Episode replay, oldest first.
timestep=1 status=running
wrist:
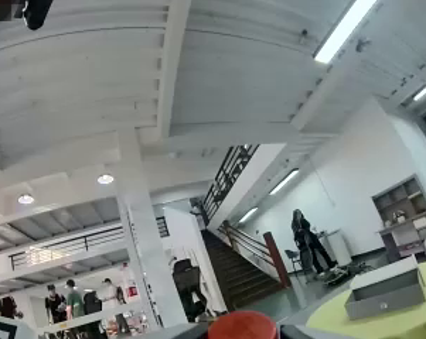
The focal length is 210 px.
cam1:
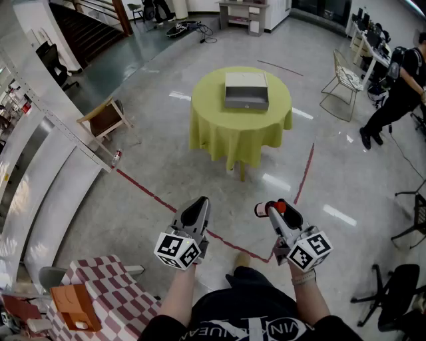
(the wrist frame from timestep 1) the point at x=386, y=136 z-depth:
3.0 metres
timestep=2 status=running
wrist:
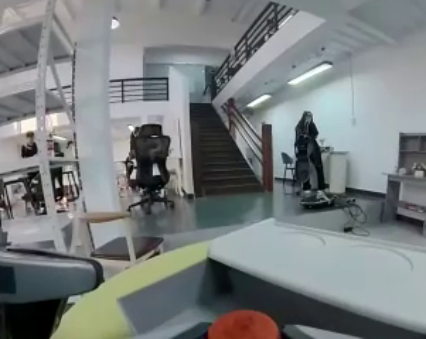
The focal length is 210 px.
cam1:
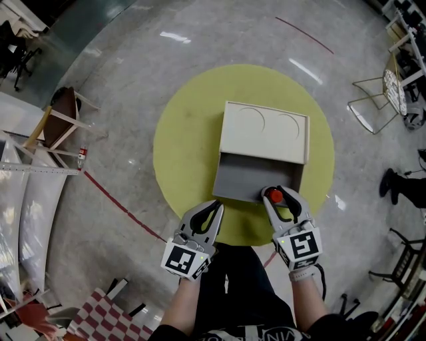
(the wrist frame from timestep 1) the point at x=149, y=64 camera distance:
2.0 metres
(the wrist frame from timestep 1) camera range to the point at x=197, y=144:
2.9 metres
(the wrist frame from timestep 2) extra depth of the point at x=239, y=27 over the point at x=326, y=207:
5.1 metres
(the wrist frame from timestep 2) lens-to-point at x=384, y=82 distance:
2.7 metres
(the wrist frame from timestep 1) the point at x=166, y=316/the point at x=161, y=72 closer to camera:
the point at x=166, y=316
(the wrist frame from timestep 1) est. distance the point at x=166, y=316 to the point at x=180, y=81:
2.3 metres
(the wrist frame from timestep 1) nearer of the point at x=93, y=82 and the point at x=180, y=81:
the point at x=93, y=82
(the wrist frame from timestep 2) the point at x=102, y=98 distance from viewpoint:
1.6 metres
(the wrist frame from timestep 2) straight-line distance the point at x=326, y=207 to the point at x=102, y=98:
2.5 metres
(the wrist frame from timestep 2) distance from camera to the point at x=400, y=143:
2.4 metres
